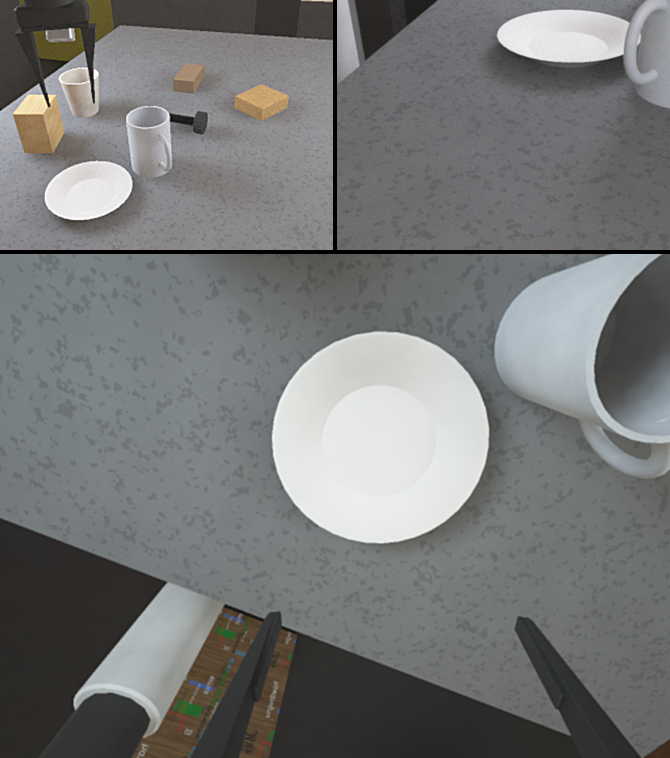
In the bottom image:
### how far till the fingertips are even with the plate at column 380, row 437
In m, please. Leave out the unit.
0.179

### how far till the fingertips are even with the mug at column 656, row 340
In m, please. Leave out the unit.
0.141

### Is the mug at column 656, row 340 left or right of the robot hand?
right

